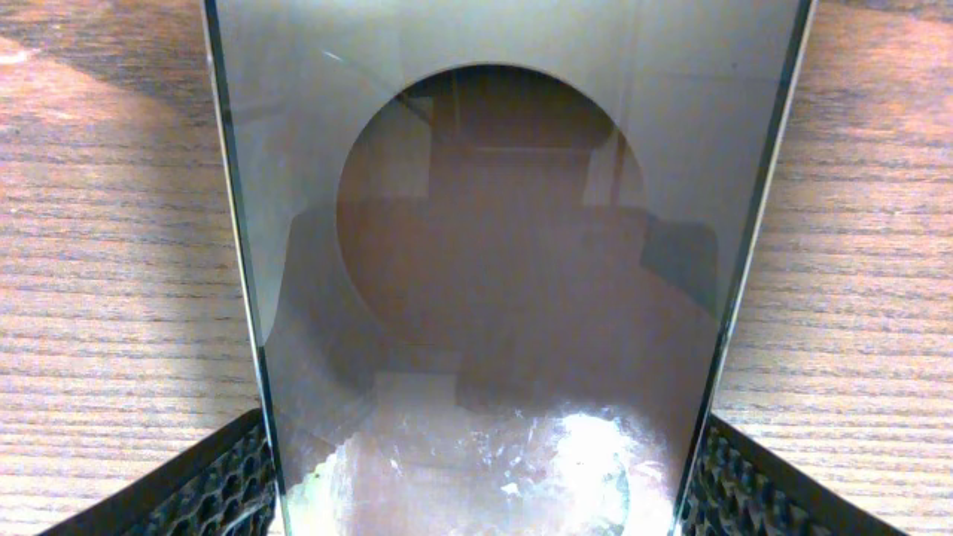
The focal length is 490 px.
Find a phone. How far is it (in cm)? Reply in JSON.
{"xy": [501, 155], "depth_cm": 7.5}
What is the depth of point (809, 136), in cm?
7.5
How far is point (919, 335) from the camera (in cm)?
8.8
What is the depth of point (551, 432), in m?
0.092
